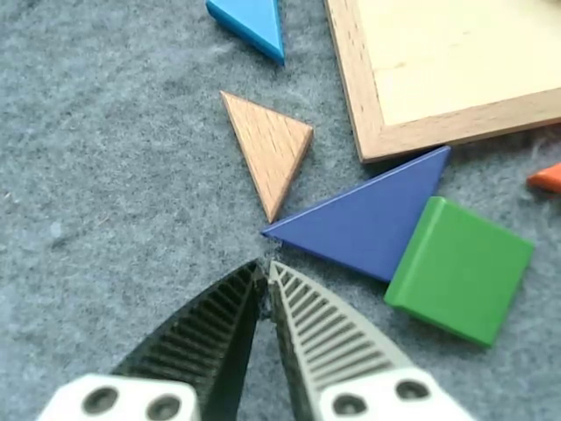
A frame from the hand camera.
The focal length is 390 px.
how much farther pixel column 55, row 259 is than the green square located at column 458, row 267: 0.025 meters
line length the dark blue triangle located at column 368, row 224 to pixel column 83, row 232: 0.100 meters
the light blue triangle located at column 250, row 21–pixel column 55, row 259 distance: 0.108 meters
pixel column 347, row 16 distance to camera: 0.133 meters
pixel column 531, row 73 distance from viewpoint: 0.131 meters
